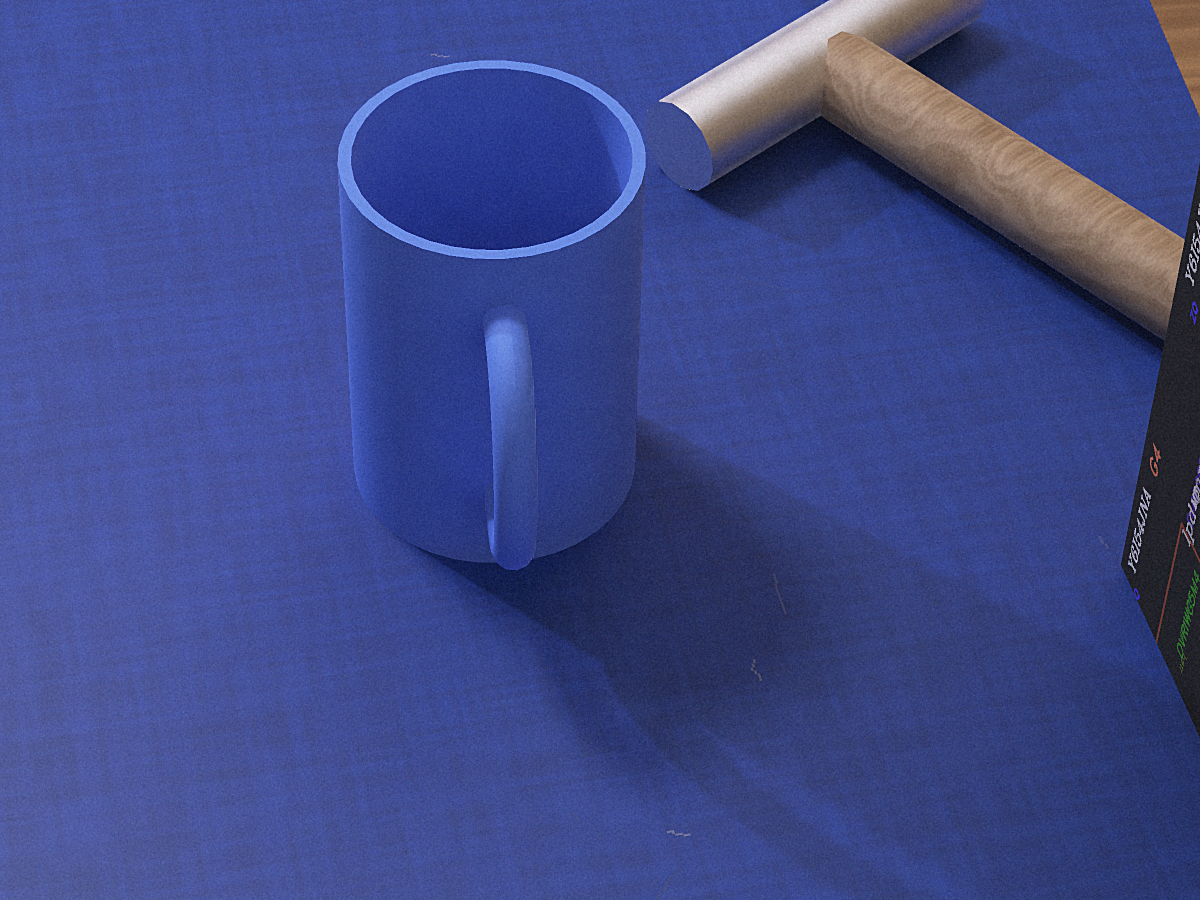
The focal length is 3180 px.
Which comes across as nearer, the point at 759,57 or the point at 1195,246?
the point at 1195,246

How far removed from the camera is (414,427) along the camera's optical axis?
745 mm

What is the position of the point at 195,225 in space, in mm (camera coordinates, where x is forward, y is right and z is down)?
(857, -109, -61)

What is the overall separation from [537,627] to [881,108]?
19.5cm

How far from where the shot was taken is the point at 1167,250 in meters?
0.818

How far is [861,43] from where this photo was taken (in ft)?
2.876

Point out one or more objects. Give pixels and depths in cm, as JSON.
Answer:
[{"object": "mug", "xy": [493, 307], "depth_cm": 71.2}]

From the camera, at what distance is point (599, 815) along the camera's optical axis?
28.24 inches

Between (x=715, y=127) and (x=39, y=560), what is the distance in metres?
0.219

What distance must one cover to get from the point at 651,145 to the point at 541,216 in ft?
0.333

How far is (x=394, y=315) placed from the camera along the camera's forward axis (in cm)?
72.4

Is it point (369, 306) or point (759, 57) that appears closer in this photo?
point (369, 306)

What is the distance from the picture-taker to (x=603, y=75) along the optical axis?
2.970 ft

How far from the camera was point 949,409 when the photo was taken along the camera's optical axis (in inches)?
31.96

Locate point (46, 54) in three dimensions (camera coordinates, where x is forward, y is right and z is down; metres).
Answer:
(0.908, -0.158, -0.113)

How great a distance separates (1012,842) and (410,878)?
135 millimetres

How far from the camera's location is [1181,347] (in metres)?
0.710

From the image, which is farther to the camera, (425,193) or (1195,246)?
(425,193)
